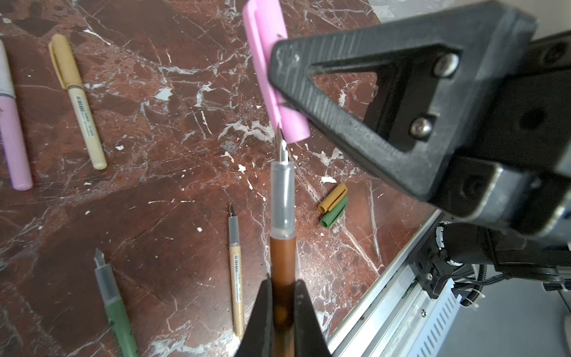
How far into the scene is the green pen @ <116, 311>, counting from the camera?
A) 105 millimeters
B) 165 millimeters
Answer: B) 165 millimeters
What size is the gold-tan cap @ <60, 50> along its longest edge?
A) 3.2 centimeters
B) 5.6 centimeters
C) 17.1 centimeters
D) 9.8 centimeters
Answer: B) 5.6 centimeters
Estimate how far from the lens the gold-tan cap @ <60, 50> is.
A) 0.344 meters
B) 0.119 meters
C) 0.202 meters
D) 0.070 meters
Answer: C) 0.202 meters
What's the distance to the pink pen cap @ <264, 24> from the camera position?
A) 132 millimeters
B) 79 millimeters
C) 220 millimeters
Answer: B) 79 millimeters
